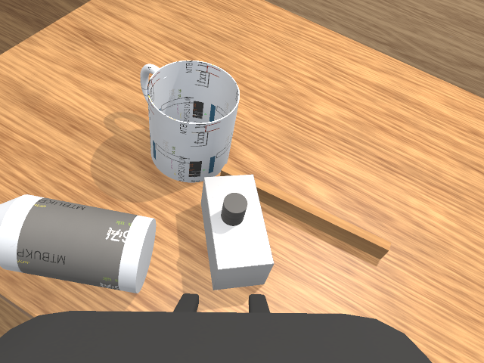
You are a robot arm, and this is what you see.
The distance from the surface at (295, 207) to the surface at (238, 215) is 3.8 in.
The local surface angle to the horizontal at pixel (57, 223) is 3°.
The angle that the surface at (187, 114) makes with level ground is 90°.
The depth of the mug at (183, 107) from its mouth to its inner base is 3.8 in.
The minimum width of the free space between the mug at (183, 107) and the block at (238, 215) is 1.1 in.
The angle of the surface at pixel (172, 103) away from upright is 0°.
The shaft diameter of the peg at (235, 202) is 0.9 in.
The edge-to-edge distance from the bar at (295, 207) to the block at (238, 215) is 0.3 in.
